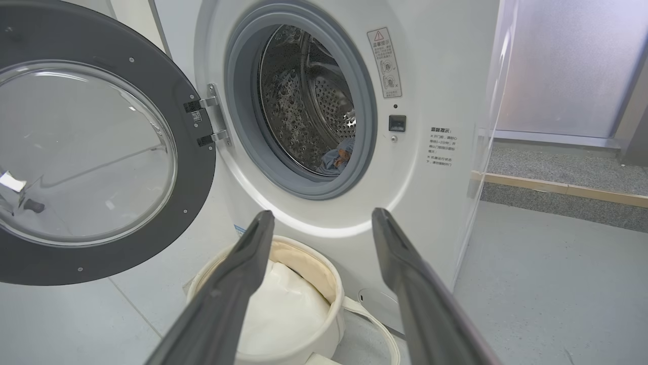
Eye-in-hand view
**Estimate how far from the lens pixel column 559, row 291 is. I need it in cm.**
60.6 centimetres

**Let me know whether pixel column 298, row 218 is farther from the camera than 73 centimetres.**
no

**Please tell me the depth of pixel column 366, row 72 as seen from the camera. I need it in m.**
0.331 metres

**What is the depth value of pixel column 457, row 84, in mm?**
265 millimetres

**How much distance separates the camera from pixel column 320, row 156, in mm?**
657 millimetres

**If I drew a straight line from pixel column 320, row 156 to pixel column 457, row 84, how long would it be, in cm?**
42.1 centimetres

